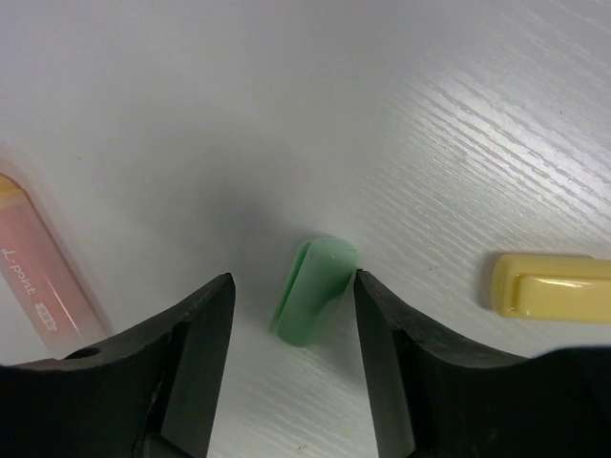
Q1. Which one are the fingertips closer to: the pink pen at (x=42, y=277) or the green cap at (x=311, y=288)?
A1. Go with the green cap.

